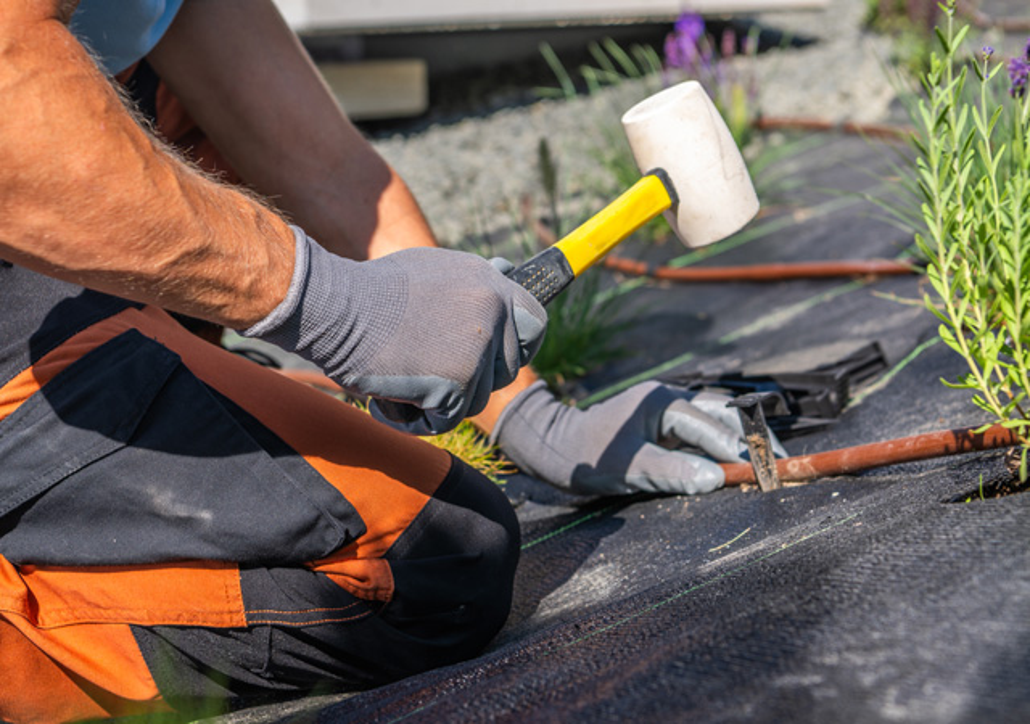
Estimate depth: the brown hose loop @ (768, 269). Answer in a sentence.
From the viewpoint of this photo, the brown hose loop @ (768, 269) is 1724 mm away.
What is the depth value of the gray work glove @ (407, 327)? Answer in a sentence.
The gray work glove @ (407, 327) has a depth from the camera of 978 mm.
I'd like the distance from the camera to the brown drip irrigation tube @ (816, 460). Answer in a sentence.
The depth of the brown drip irrigation tube @ (816, 460) is 1107 mm.
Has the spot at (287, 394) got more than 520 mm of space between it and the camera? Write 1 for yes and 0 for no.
1
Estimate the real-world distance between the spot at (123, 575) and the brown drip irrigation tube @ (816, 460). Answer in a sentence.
The distance separating the spot at (123, 575) and the brown drip irrigation tube @ (816, 460) is roughly 500 mm.
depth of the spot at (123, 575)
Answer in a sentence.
The camera's distance to the spot at (123, 575) comes out to 980 mm.
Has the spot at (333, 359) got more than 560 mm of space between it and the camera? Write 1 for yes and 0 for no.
1
